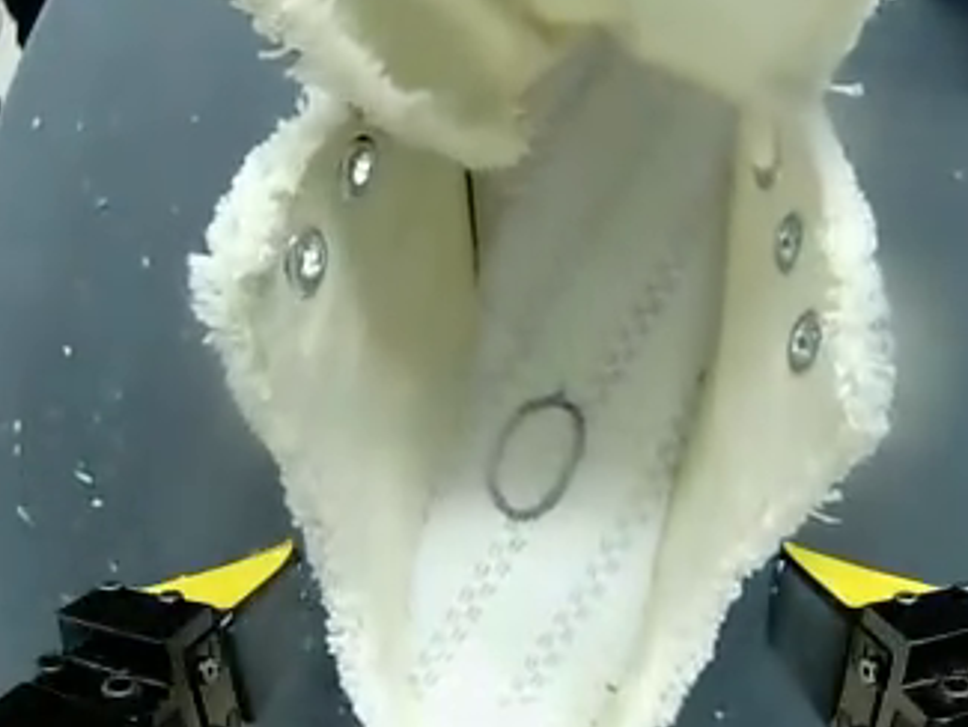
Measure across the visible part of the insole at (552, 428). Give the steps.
Actual size: about 5.8 cm
Edges: (461, 411), (680, 453)
Size in pixels = sqrt((680 - 461)^2 + (453 - 411)^2) = 223 px
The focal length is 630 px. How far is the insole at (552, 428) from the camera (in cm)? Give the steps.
Depth = focal length * actual size / size in pixels = 630 * 5.8 / 223 = 16.4 cm
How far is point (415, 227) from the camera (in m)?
0.121
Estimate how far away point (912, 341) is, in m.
0.179
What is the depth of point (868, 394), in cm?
7.2
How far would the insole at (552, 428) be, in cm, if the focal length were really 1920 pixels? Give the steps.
Depth = focal length * actual size / size in pixels = 1920 * 5.8 / 223 = 49.9 cm
